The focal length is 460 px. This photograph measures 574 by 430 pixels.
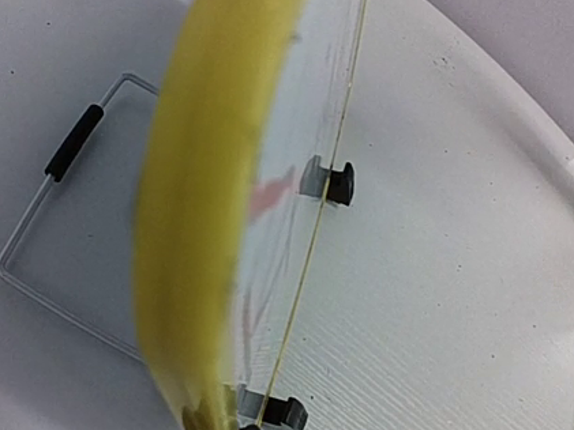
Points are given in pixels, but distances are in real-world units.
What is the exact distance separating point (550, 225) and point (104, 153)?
1.473ft

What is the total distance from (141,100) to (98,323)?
150mm

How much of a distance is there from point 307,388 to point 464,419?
0.415 feet

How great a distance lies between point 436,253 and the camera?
345 millimetres

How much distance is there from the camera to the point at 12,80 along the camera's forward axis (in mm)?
247

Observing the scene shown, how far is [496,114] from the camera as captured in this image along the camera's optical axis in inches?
20.42

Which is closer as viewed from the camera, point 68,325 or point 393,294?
point 68,325

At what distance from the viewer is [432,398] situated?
11.02 inches

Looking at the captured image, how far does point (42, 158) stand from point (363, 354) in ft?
0.723

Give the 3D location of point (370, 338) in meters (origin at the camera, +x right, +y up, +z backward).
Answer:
(0.052, -0.076, -0.279)

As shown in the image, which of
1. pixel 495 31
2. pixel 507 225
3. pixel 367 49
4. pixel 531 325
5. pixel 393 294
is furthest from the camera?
pixel 495 31

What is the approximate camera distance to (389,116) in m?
0.402

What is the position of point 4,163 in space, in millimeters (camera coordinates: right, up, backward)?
(-154, 28, -221)

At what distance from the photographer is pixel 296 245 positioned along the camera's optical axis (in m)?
0.285

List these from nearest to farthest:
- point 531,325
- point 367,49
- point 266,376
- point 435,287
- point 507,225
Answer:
1. point 266,376
2. point 435,287
3. point 531,325
4. point 507,225
5. point 367,49

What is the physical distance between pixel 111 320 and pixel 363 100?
0.930ft

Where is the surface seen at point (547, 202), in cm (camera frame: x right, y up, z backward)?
(30.0, 1.3, -47.9)

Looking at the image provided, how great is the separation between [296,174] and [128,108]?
0.120 metres

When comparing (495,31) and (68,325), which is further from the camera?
(495,31)

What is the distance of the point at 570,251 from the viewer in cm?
45.9

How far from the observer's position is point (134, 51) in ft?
0.999

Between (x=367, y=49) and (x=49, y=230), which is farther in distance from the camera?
(x=367, y=49)

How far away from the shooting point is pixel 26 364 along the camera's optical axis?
183 millimetres
